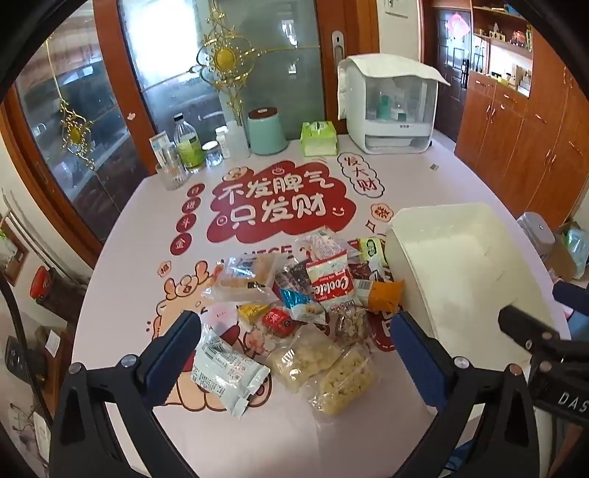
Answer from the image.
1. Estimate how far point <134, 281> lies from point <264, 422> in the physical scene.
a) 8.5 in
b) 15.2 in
b
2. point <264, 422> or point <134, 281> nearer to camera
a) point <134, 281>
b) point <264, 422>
b
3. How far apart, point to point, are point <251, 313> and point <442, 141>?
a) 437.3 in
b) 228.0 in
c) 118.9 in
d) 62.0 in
c
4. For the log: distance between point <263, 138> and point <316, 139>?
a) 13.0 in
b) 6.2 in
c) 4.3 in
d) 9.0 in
b
